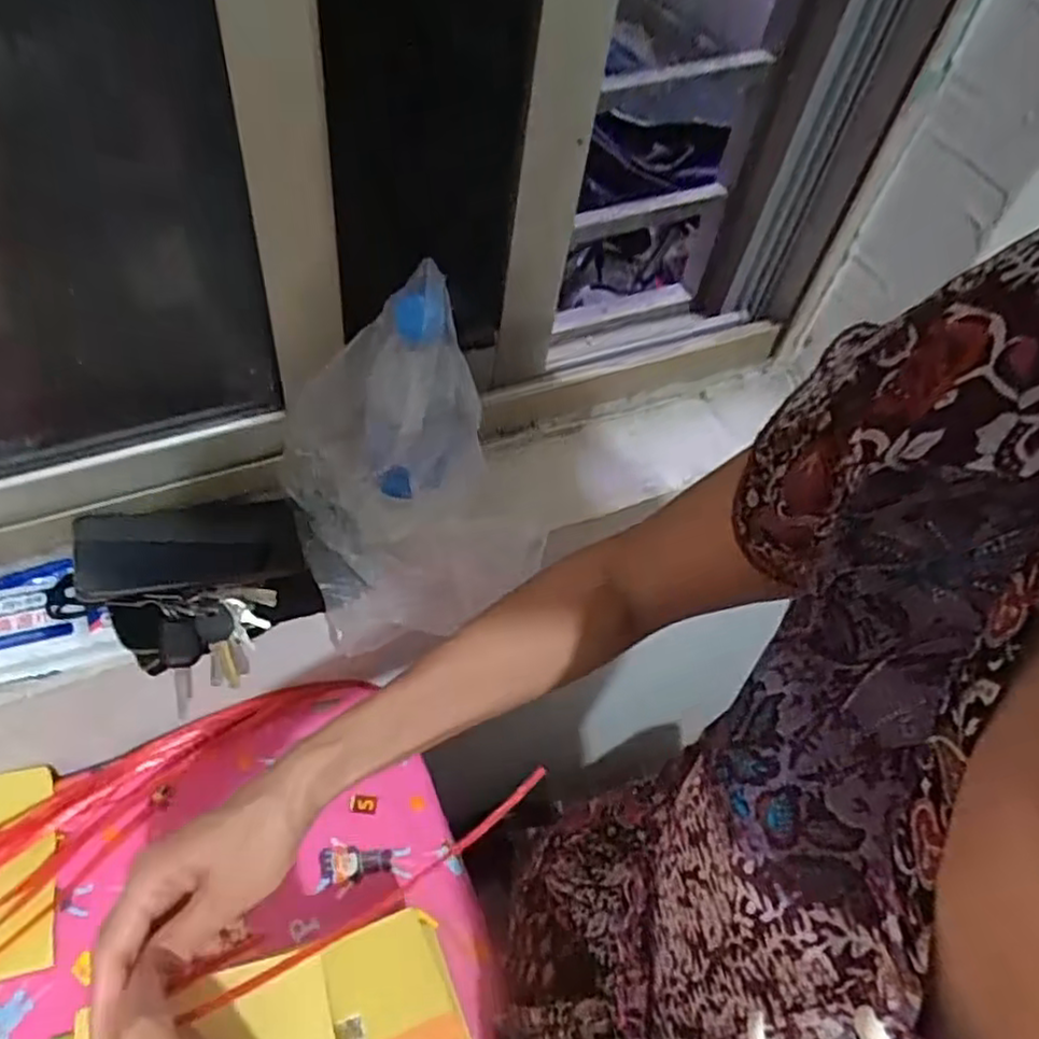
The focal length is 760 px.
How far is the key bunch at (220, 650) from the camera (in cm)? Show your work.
Endpoints: (186, 599), (186, 720)
Real size: about 9.4 cm
Size in pixels = 720 - 599 = 121 px
Distance from the camera = focal length * real size / size in pixels = 760 * 9.4 / 121 = 59.0 cm
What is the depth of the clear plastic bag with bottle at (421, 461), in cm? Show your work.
Endpoints: (345, 346), (455, 631)
Real size: about 22.6 cm
Size in pixels = sqrt((455 - 345)^2 + (631 - 346)^2) = 305 px
Distance from the camera = focal length * real size / size in pixels = 760 * 22.6 / 305 = 56.3 cm
